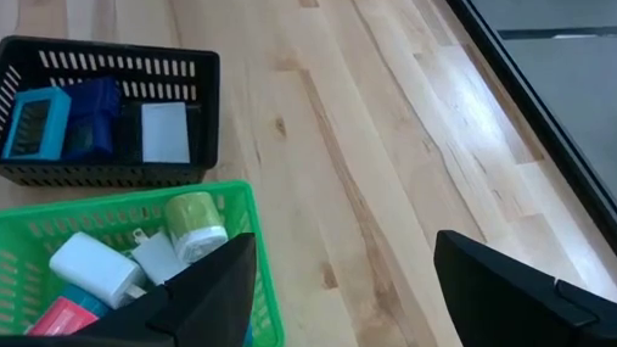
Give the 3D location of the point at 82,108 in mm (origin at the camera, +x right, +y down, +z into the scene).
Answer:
(-171, -49, 304)

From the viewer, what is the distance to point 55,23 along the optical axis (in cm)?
38.5

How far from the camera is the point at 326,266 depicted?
0.306 metres

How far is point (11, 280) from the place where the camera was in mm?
230

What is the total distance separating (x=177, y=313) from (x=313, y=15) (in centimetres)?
45.1

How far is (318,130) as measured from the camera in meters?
0.375

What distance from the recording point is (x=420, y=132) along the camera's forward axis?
1.307 feet

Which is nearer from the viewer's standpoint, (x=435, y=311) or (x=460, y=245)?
(x=460, y=245)

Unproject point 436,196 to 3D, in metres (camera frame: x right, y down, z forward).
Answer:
(0.117, 0.021, 0.360)

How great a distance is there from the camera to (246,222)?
26.1cm

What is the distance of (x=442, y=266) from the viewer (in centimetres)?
10.1

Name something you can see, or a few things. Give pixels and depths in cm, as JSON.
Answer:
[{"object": "green-topped roll", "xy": [196, 219], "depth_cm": 24.0}, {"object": "white block", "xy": [164, 132], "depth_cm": 32.2}]

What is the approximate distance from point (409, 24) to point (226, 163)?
11.78 inches

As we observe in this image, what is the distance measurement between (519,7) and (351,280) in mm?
2481

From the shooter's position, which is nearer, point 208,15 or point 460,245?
point 460,245

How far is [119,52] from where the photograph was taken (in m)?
0.316

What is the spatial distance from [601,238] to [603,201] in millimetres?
35

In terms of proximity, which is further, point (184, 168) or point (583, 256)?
point (583, 256)
